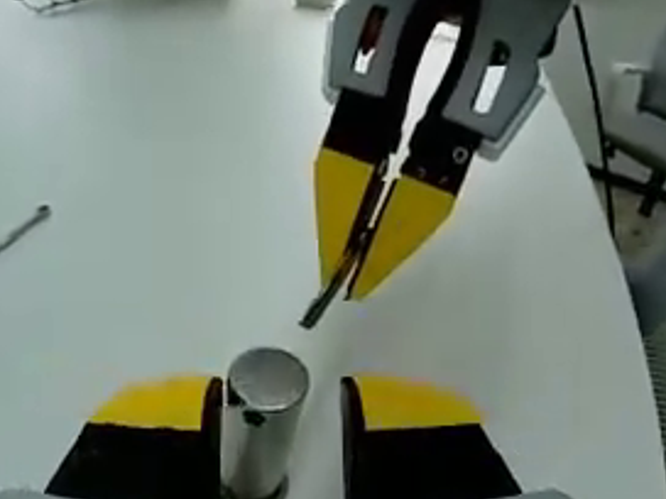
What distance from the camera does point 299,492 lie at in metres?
0.165

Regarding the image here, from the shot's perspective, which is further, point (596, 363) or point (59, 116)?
point (59, 116)

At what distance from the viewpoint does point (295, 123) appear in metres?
0.394

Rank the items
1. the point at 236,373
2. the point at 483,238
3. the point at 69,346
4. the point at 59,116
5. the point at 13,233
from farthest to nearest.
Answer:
1. the point at 59,116
2. the point at 483,238
3. the point at 13,233
4. the point at 69,346
5. the point at 236,373

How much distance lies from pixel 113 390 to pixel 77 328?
3.6cm

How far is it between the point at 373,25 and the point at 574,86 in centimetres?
235.0

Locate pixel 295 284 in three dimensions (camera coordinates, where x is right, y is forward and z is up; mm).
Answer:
(-18, 250, -17)

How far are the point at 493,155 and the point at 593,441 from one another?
0.136 meters

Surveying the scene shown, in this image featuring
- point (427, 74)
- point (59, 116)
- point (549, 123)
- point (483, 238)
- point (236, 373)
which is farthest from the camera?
point (427, 74)

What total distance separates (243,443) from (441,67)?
22.20 inches

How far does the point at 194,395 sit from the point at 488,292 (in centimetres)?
20.3

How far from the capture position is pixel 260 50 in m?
0.535

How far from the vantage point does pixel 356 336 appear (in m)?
0.230

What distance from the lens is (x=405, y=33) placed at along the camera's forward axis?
0.549 ft

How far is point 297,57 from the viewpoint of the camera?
0.538 metres

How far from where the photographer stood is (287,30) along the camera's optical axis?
24.44 inches

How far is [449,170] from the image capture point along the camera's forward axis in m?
0.166

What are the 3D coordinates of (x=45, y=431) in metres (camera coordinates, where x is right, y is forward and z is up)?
(-0.098, 0.156, -0.070)

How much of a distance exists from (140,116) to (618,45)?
2.260m

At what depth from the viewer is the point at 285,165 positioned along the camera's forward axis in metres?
0.339

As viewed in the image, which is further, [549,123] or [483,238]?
[549,123]

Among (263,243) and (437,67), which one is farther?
(437,67)

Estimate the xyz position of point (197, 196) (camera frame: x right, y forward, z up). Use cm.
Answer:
(-7.8, 29.2, 3.0)
